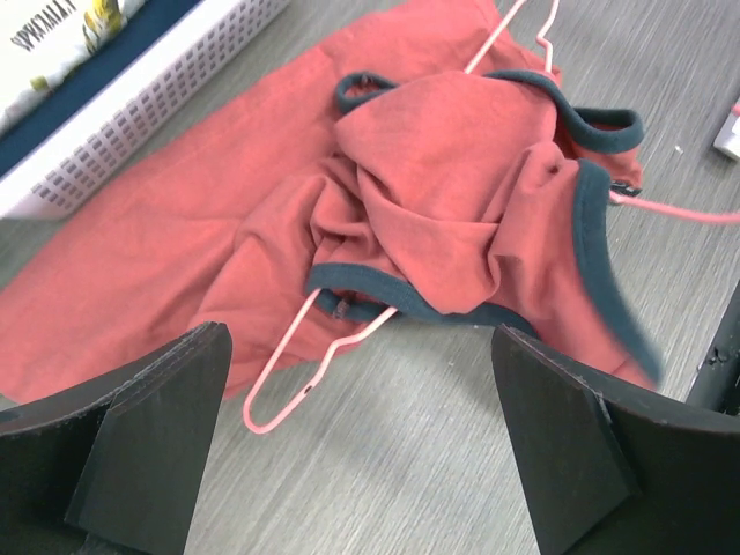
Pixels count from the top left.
By how much does the camera's distance to the counter located at 463,486 exceed its distance to the surface at 538,346? Reply in plain English. Answer: The counter located at 463,486 is farther by 20.2 cm.
What depth does the camera see the white basket located at 139,110 at? Reply in plain English. Answer: Roughly 29.3 cm.
Which is nearest the camera out of the surface at 682,489 and the surface at 302,332? Reply in plain English. Answer: That would be the surface at 682,489.
Guess how far the surface at 138,118 is from the lens. Reply in plain English. Answer: It's roughly 30.1 cm from the lens.
Checking: how far is the surface at 524,135 from my camera right now? Reply in plain English. Answer: That's 28.4 cm.
Find the depth of the surface at 520,119. Reply in plain English. Answer: Looks like 28.6 cm.
what depth is the surface at 272,534 at
Reply in plain English. Answer: Roughly 30.3 cm.
